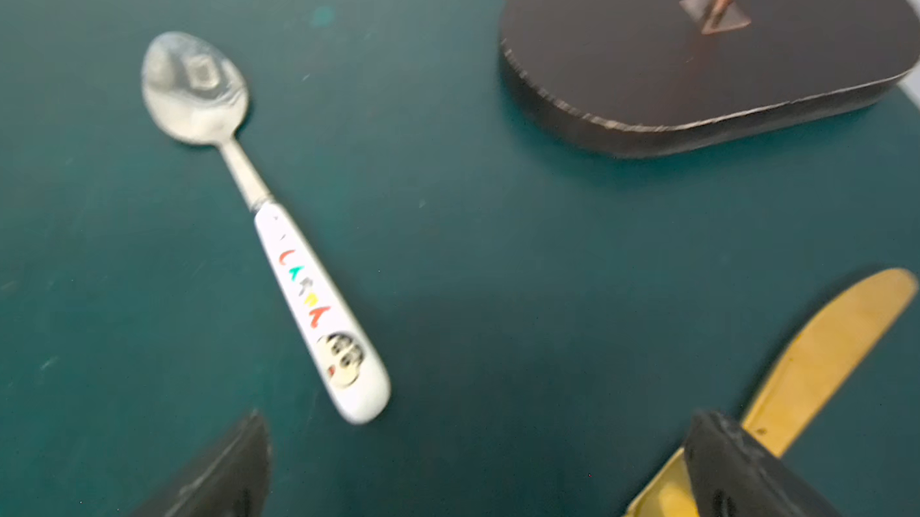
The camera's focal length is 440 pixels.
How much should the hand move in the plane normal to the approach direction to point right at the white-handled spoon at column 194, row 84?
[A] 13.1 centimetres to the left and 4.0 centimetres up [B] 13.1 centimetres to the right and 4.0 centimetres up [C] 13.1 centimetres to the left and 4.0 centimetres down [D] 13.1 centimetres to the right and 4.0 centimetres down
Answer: A
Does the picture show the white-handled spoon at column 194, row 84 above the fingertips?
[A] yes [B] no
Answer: A
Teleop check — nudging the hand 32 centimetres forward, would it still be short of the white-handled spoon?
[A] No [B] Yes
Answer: A
